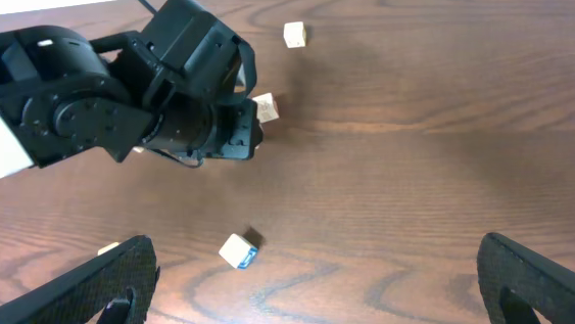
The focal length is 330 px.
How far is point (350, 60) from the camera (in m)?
0.536
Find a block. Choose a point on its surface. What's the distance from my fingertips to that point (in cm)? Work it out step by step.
Where the fingertips would meet: pixel (310, 260), depth: about 9.5 cm
Block: pixel (238, 251), depth: about 40.8 cm
Forward = object depth - fingertip depth = 40.8 - 9.5 = 31.3 cm
Right of the fingertips: about -9.0 cm
Down from the fingertips: about 10.5 cm
Straight-line distance = sqrt(forward^2 + right^2 + down^2) = sqrt(31.3^2 + (-9.0)^2 + 10.5^2) = 34.2 cm
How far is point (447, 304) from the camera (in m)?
0.366
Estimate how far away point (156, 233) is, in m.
0.472
